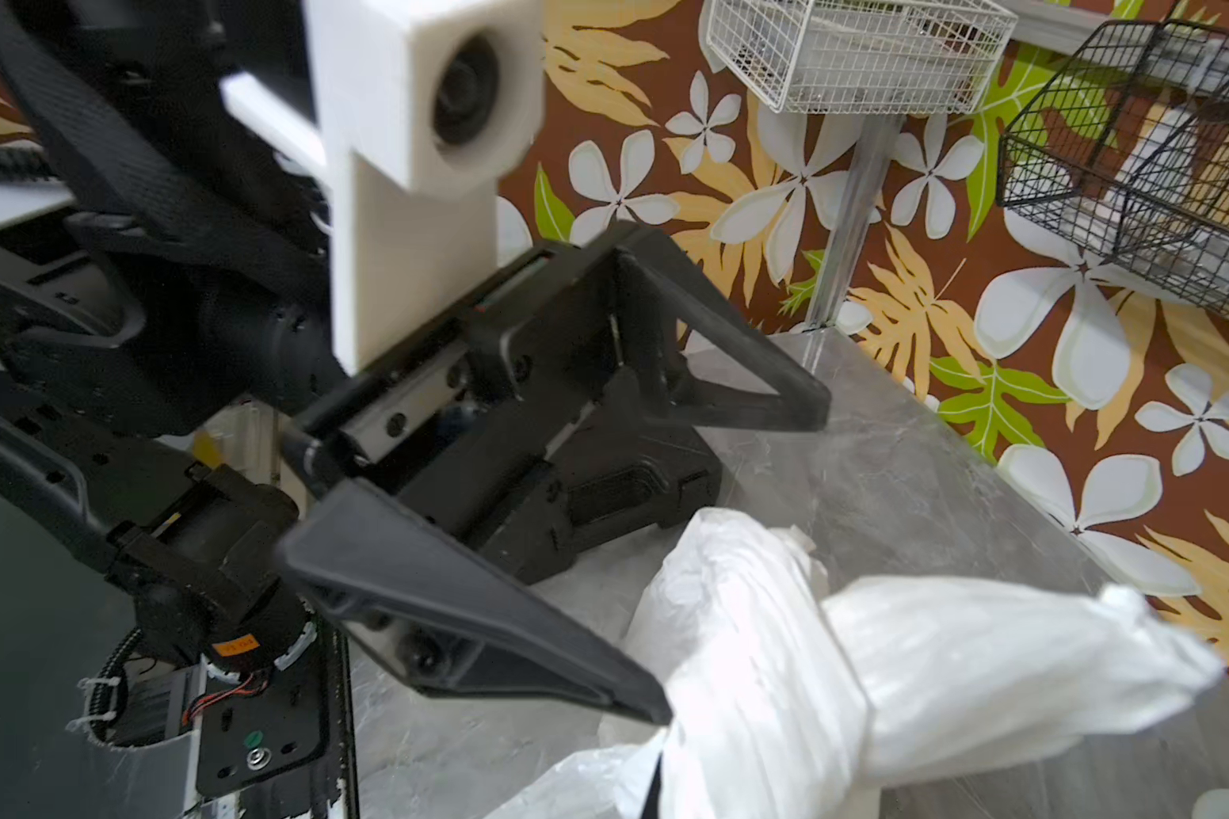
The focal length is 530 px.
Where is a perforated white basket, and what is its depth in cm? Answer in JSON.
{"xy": [818, 54], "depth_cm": 46.6}
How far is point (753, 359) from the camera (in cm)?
15.8
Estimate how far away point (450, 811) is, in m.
0.362
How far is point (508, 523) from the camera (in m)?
0.159
